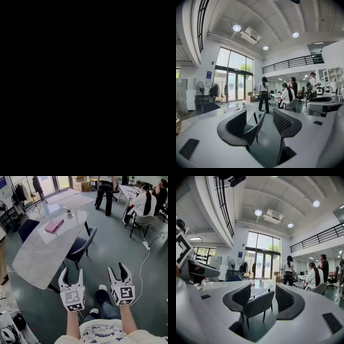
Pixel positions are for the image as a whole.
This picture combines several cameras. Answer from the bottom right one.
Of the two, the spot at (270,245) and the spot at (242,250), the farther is the spot at (270,245).
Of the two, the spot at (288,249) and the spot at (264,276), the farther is the spot at (288,249).
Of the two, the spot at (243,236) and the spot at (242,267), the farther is the spot at (243,236).
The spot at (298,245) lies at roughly 4.06 m from the camera.
